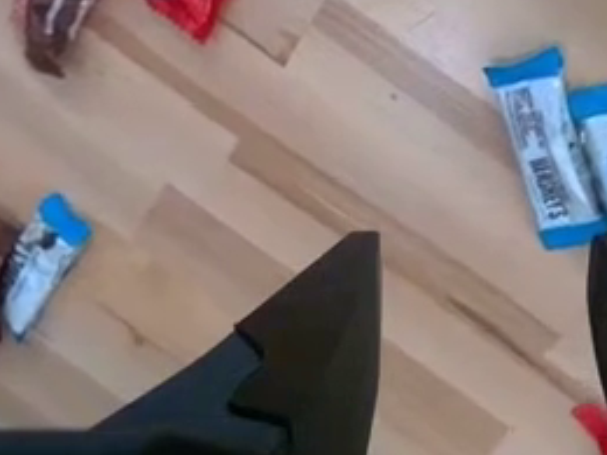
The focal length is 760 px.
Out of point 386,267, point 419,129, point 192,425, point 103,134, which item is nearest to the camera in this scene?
point 192,425

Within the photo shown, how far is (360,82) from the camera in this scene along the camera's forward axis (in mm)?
351

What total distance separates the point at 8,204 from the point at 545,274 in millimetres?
290

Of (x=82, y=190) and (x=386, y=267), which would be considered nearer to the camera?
(x=386, y=267)

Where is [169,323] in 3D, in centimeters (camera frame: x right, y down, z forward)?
(-7.0, 5.1, 43.8)

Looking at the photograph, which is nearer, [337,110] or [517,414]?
[337,110]

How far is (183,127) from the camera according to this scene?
391mm

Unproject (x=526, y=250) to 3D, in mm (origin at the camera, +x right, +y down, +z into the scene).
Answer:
(106, 12, 353)

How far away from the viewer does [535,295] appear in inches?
14.18

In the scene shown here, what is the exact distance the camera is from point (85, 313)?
0.45 metres

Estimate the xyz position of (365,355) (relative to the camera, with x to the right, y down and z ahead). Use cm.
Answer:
(0.8, 1.5, 9.3)

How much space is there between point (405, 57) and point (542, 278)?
125 millimetres

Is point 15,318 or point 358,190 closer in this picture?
point 358,190

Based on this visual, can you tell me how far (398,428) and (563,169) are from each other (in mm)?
175

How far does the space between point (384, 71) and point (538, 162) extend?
82 mm

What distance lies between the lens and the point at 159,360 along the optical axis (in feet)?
1.47

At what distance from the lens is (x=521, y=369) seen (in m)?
0.38

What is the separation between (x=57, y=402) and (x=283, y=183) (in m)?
0.21

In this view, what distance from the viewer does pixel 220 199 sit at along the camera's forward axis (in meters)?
0.40

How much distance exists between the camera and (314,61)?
0.36 m

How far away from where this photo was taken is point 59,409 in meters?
0.49

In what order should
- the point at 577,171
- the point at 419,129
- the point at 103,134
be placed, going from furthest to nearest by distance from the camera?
the point at 103,134 > the point at 419,129 > the point at 577,171

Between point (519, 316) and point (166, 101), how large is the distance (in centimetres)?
20.4
